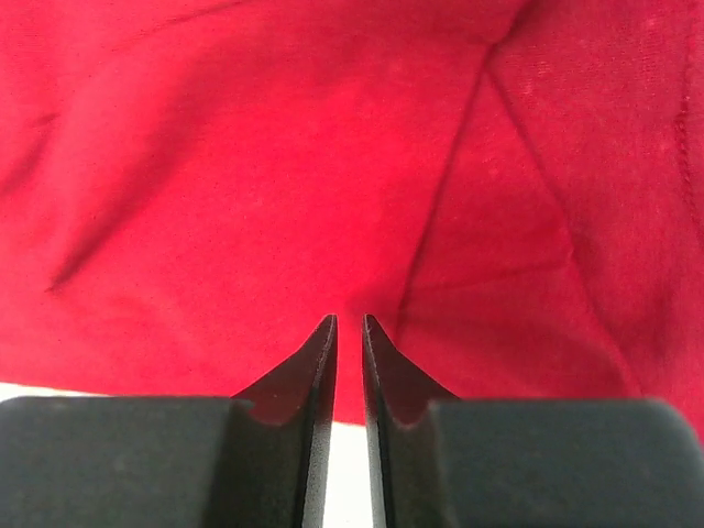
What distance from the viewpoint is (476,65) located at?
0.118 m

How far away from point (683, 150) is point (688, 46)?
24mm

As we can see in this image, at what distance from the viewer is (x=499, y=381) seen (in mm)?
159

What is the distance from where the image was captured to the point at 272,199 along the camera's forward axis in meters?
0.157

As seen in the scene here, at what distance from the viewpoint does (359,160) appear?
0.460 ft

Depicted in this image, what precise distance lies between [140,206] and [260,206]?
0.172 feet

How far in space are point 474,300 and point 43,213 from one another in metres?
0.185

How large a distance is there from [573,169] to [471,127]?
0.102 ft

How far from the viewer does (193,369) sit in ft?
0.749

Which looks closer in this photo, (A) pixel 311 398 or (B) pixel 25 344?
(A) pixel 311 398

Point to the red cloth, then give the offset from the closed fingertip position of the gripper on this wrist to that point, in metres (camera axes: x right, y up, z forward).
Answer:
(275, 143), offset (-0.025, 0.062, -0.001)

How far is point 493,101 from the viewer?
120 mm

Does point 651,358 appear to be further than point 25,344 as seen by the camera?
No

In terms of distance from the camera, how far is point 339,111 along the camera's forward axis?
136mm

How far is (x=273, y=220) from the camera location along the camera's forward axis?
0.527 feet

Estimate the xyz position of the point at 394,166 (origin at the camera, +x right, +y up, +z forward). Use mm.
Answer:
(13, 32, 137)

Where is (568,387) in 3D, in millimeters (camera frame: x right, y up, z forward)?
(75, -41, 148)
